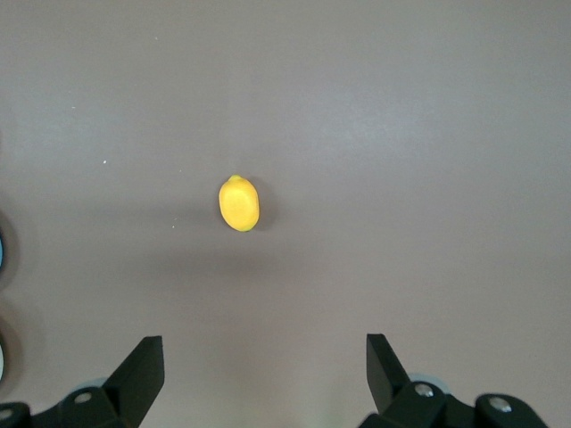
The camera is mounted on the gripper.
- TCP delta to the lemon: 6.2 cm left, 4.7 cm up, 38.1 cm forward
